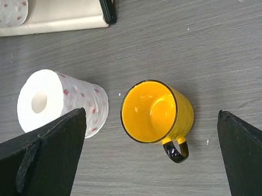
(1) Ignoring left-right and up-down, how far ahead of the fingers along the gripper's axis is the yellow mug located at column 154, row 112 (inches)?
Solution: about 6.0 inches
